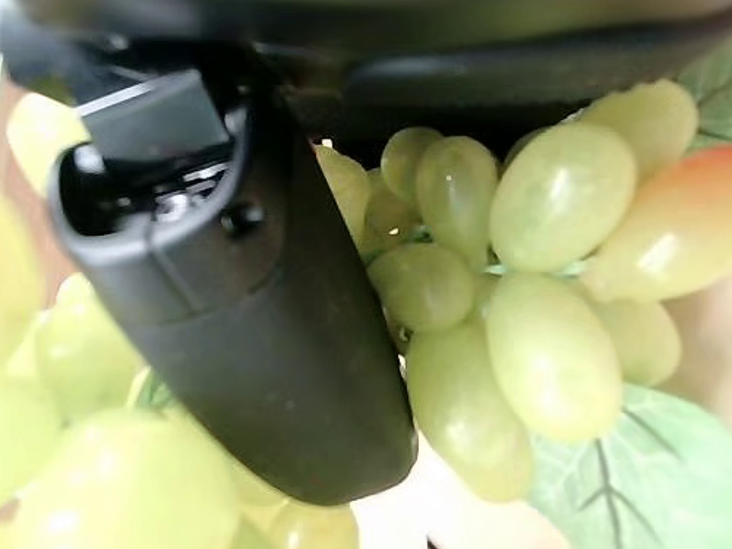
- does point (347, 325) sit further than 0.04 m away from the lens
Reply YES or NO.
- YES
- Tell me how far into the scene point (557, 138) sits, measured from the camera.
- From the viewpoint of this photo, point (557, 138) is 0.076 m away.
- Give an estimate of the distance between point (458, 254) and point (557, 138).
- The Euclidean distance from point (458, 254) to point (557, 138) measures 0.027 m.
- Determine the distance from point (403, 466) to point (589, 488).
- The straight-line distance between point (403, 466) and point (589, 488) is 0.048 m.
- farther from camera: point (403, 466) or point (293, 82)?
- Of the two, point (403, 466) and point (293, 82), the farther is point (403, 466).
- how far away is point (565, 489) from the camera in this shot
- Measured from the camera, point (565, 489) is 0.103 m away.
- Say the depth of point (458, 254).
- Along the camera's viewing axis, point (458, 254) is 0.087 m out.
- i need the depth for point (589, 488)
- Point (589, 488) is at a depth of 0.102 m.
